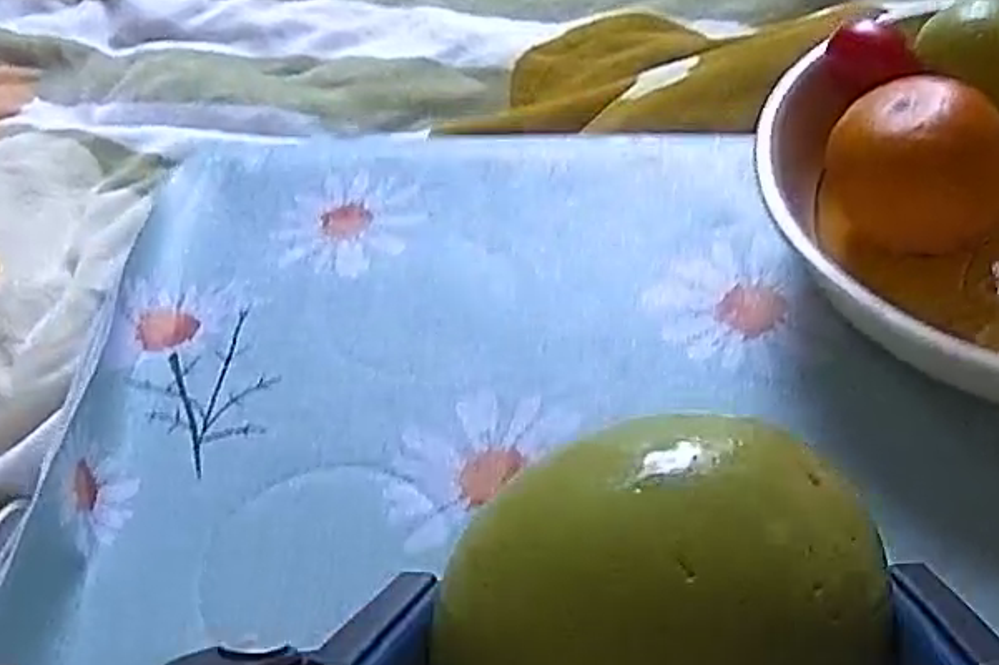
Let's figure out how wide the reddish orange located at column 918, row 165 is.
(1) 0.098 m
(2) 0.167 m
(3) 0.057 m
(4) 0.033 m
3
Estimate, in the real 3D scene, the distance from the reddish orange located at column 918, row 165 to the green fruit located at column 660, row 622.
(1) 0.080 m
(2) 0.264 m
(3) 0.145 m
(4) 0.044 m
2
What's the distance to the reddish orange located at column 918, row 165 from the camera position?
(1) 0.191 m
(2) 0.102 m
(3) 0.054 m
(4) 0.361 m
4
